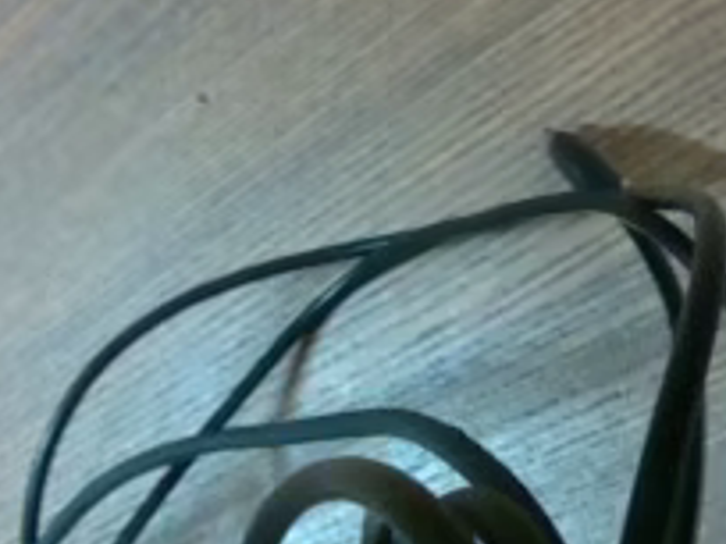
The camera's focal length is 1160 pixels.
Give me the direct distance from the surface at (638,222) to the surface at (361,97). Use metres. No need to be exact. 0.07 m
Is the surface at (361,97) more in the foreground than the surface at (638,222)? (Y/N) N
Estimate the camera's range to the surface at (418,375). Use metres. No need to be exact. 0.24 m
depth of the surface at (396,232)
Use metres. No need to be exact. 0.24 m
